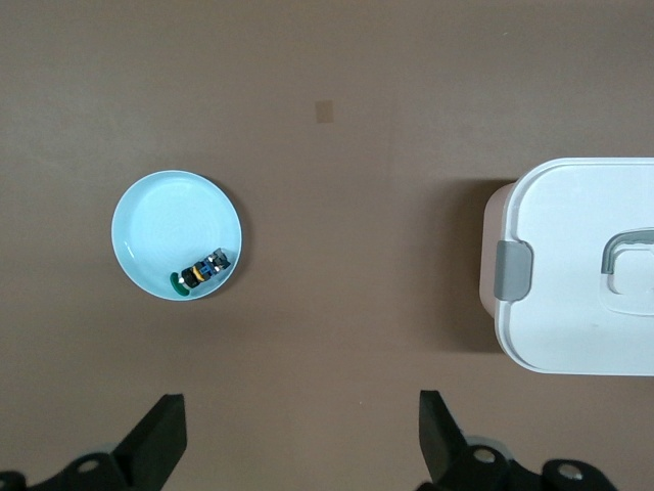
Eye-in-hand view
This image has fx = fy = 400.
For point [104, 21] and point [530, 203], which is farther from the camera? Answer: point [104, 21]
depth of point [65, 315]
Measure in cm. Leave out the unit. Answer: 59.8
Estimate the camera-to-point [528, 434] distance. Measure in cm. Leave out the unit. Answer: 61.0
